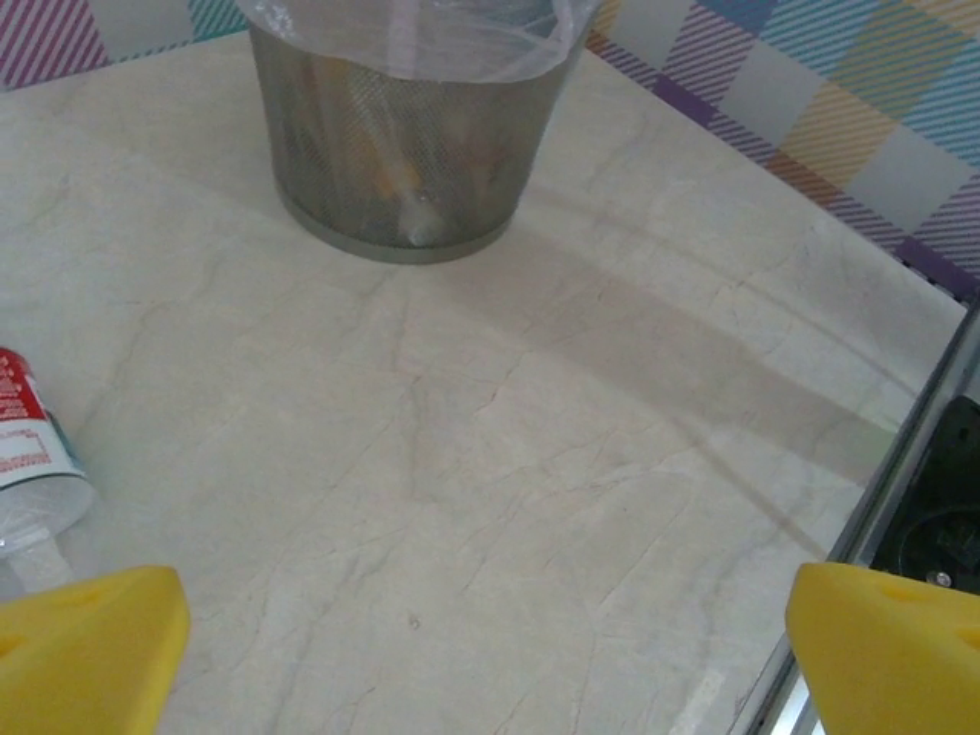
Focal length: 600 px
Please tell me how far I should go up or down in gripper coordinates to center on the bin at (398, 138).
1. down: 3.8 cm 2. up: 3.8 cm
2. up: 3.8 cm
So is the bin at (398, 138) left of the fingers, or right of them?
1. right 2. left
2. left
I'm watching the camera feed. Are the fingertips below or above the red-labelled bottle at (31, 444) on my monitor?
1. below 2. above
1. below
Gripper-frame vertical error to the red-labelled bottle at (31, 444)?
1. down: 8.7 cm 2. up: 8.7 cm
1. down: 8.7 cm
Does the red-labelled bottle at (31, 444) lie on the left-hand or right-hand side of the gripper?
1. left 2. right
1. left
